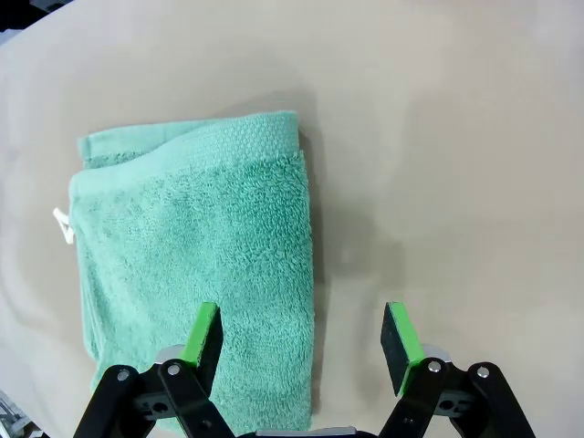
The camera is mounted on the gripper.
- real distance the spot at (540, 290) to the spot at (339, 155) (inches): 5.0
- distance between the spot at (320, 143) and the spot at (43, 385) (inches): 18.5
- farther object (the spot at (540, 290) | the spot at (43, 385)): spot at (43, 385)
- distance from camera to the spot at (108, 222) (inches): 6.9
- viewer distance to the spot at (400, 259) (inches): 6.1
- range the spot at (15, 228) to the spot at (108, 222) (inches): 8.2
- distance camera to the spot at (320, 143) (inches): 6.2
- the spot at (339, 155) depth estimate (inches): 6.2
